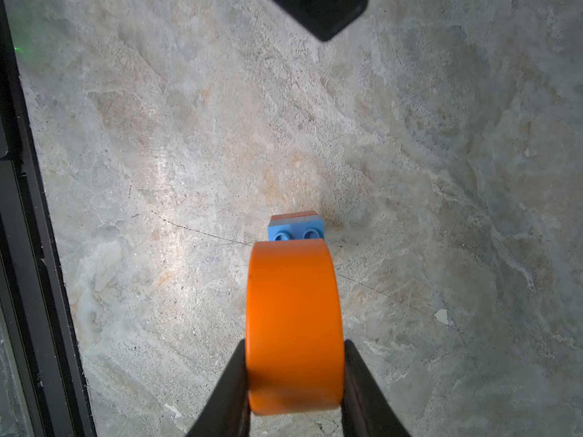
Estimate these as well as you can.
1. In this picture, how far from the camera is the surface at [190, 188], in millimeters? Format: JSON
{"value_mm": 243}
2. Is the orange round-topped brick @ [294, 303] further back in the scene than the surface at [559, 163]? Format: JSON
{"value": false}
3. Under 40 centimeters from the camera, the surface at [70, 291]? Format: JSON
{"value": true}
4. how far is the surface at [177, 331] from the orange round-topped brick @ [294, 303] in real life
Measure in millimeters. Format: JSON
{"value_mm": 233}
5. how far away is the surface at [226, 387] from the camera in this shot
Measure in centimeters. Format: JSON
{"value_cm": 7.2}
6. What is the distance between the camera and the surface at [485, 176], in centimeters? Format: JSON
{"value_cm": 26.4}
